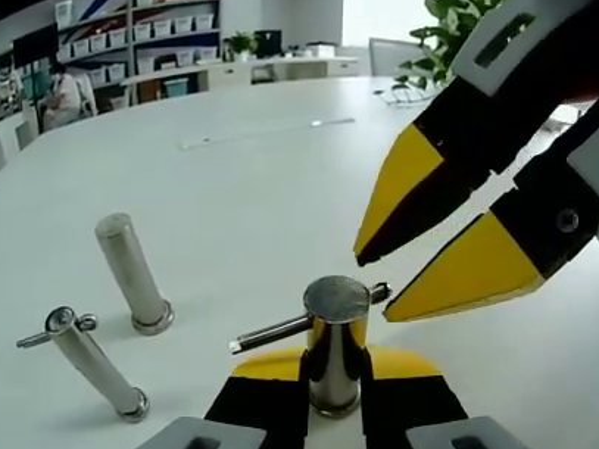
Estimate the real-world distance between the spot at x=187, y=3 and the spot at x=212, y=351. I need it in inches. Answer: approx. 219.4 inches
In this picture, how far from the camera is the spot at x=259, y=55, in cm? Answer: approx. 322.4 centimetres
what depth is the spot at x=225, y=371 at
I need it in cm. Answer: approx. 13.5 centimetres
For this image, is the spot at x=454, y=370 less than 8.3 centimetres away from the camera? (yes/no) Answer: no
